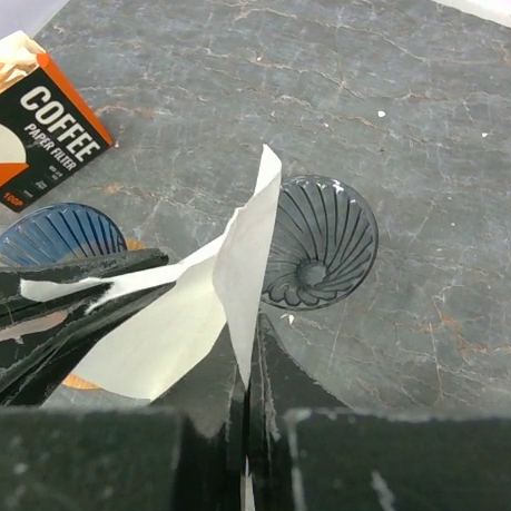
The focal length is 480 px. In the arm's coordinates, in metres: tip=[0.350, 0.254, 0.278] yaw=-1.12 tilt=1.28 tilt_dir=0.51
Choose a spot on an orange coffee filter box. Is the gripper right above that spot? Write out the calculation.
Orange coffee filter box: at (2, 123)
Spot straight below the gripper: (321, 411)
Offset right in the image ≈ -0.272 m
Offset up in the image ≈ 0.251 m
Image right, in the arm's axes = (cos(yaw), sin(yaw)) = (cos(-1.12), sin(-1.12)) = (0.436, -0.900)
Image up, in the arm's axes = (-sin(yaw), cos(yaw)) = (0.900, 0.436)
Move = offset right × image right + offset up × image up = -0.272 × (0.436, -0.900) + 0.251 × (0.900, 0.436) = (0.107, 0.354) m
Goal = tip + move = (0.350, 0.254) + (0.107, 0.354) = (0.457, 0.608) m
Distance to move = √(0.107² + 0.354²) = 0.370 m
Lined up (within 0.02 m)? 0.370 ≥ 0.02, so no
